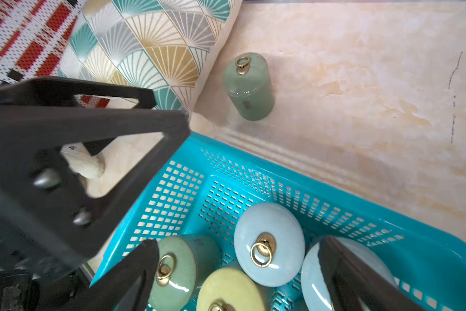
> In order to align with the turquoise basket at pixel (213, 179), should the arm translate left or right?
From what I can see, left.
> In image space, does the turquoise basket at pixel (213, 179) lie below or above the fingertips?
The turquoise basket at pixel (213, 179) appears above the fingertips in the picture.
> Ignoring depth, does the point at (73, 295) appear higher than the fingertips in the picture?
No.
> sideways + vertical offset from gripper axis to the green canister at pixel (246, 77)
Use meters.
Shift 0.014m to the right and 0.065m up.
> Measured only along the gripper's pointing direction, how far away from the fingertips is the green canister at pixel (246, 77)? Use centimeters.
The green canister at pixel (246, 77) is 24.0cm ahead.
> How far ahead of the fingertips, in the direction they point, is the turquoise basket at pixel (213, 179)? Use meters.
0.220m or so.
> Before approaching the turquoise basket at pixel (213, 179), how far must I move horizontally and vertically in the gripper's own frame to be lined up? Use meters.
Go 0.047m to the left and 0.107m down.
